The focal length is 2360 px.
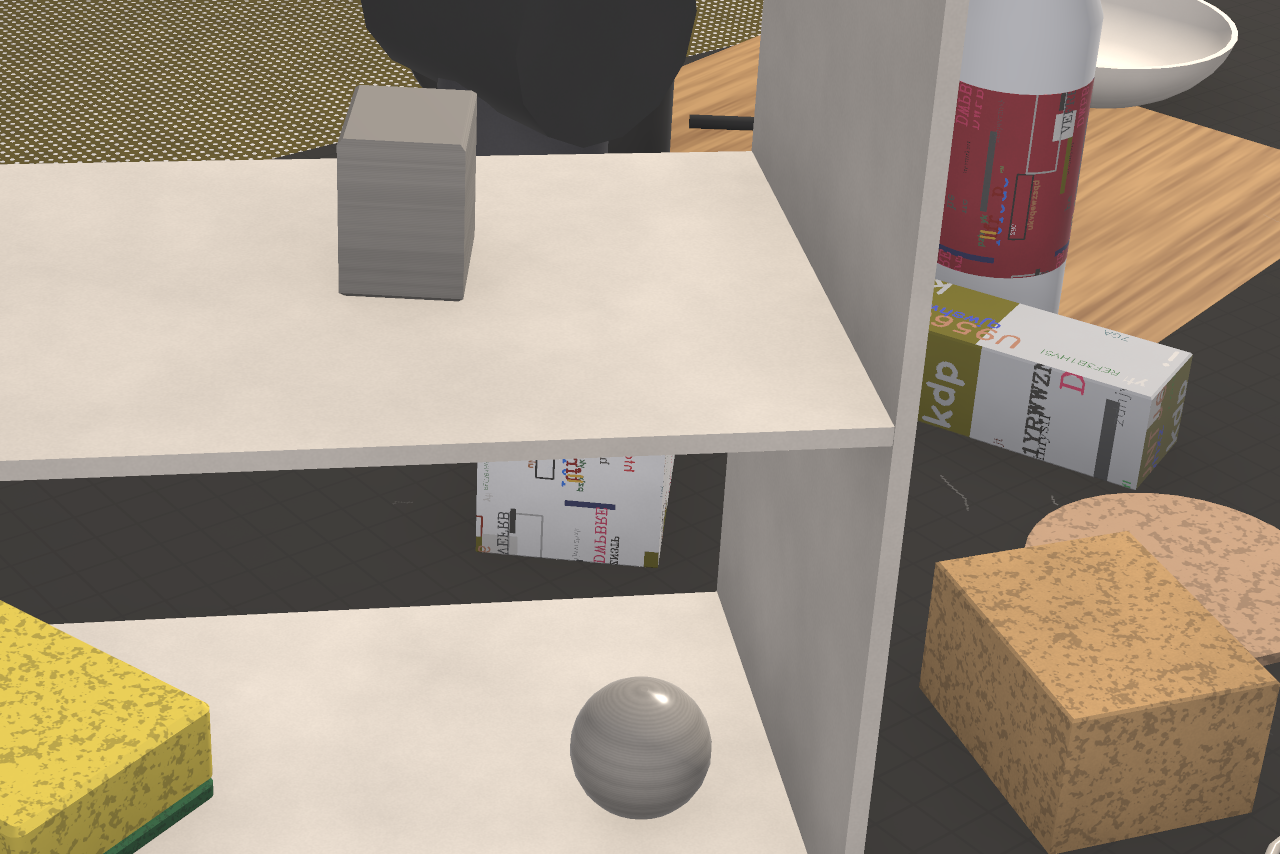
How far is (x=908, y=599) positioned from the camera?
78.2 centimetres

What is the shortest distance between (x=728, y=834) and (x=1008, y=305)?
0.301 m

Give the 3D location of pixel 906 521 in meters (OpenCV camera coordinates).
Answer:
(0.093, 0.033, 0.825)

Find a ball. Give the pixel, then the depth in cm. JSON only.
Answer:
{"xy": [640, 747], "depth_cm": 64.4}

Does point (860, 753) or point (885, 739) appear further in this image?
point (885, 739)

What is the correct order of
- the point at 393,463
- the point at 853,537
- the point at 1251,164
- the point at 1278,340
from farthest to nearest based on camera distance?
the point at 1251,164
the point at 1278,340
the point at 853,537
the point at 393,463

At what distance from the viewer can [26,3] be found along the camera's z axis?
12.204 ft

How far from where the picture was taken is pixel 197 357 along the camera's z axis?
1.859 ft

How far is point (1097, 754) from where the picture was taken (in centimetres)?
65.6

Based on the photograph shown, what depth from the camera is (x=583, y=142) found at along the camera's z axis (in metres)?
0.902

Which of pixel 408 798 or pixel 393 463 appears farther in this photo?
pixel 408 798

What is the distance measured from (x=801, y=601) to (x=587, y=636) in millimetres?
111

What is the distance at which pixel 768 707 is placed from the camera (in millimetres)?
701

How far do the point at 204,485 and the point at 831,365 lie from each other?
316 mm

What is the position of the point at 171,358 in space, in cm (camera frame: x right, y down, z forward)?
(-11.2, -1.6, 56.5)

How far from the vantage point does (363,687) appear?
28.17 inches

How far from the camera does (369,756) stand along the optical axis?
27.01 inches

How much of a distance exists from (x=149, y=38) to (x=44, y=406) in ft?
10.454
